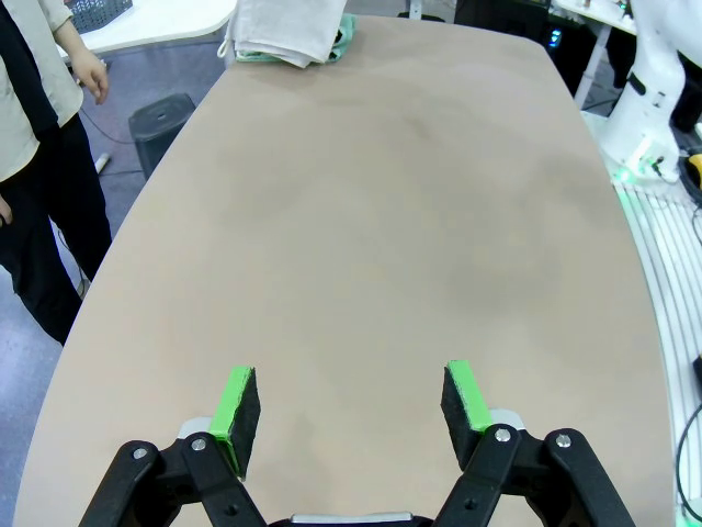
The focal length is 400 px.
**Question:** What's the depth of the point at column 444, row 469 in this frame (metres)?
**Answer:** 0.270 metres from the camera.

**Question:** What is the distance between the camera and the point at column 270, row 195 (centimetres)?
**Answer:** I'd estimate 42.4 centimetres.

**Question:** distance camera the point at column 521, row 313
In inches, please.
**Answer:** Roughly 13.5 inches.

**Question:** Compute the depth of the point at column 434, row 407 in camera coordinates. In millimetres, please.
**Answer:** The depth is 297 millimetres.

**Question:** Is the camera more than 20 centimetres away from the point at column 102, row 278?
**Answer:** yes

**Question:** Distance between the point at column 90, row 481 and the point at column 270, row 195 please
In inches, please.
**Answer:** approx 13.3 inches

